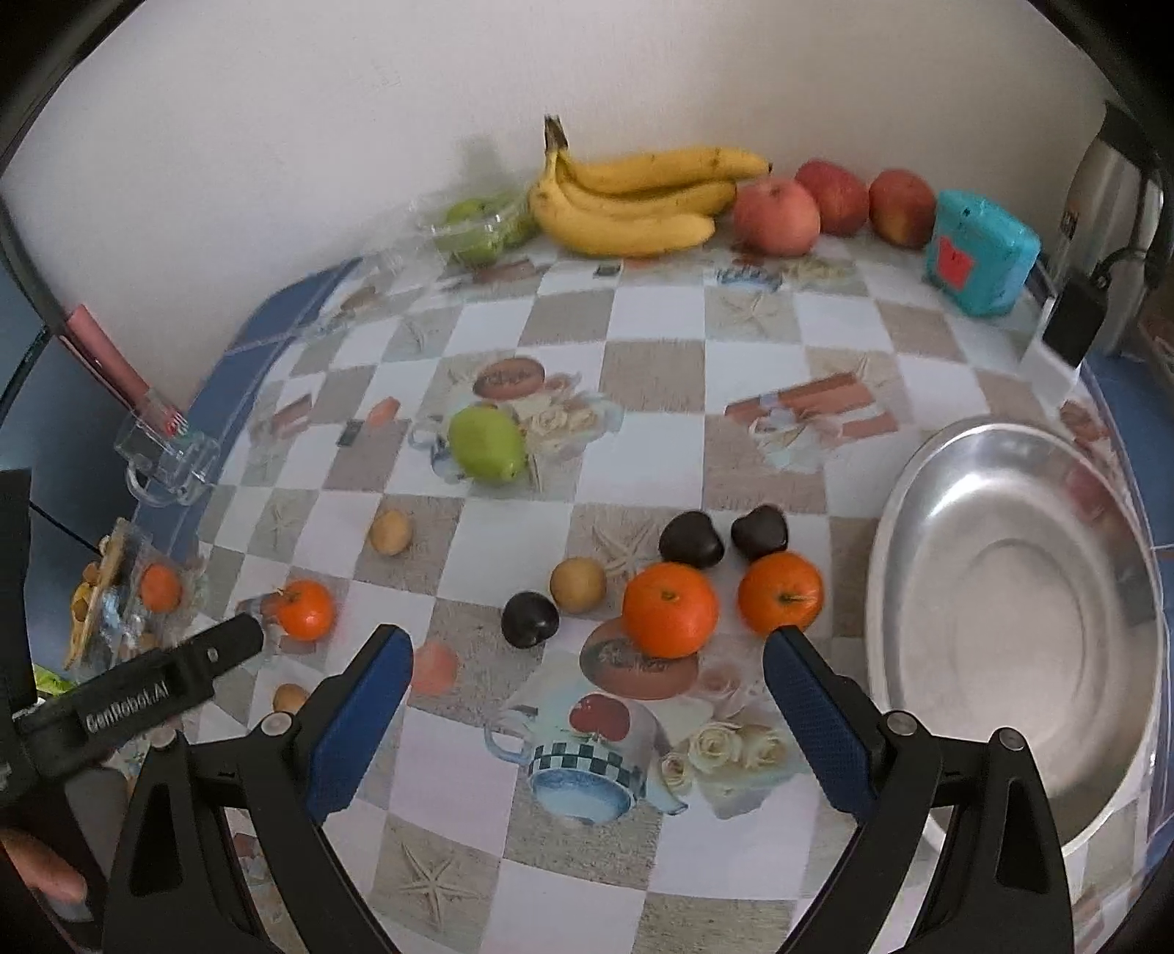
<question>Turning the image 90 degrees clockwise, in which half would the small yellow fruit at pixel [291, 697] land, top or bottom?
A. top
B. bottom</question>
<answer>A</answer>
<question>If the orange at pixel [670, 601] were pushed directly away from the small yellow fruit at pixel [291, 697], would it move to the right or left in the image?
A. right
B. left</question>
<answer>A</answer>
